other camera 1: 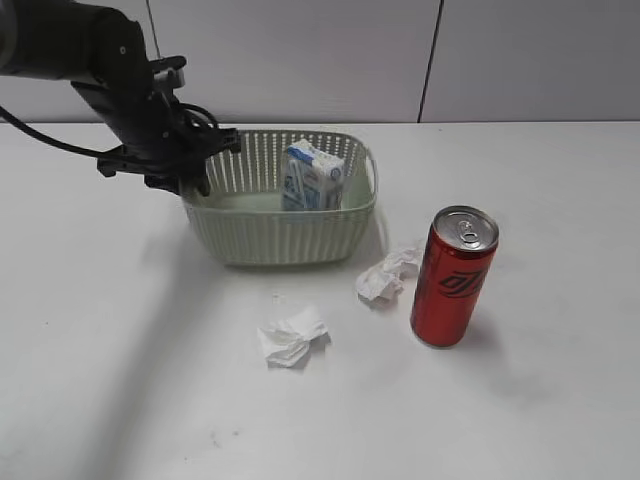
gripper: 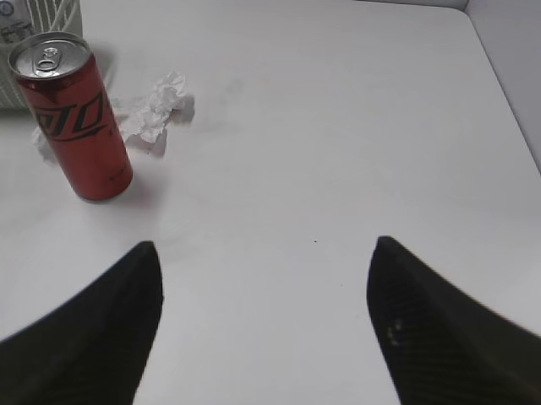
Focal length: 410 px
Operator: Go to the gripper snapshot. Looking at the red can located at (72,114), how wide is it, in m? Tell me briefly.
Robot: 0.055 m wide.
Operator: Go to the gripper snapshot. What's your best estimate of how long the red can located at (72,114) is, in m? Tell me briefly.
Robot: About 0.145 m, I think.
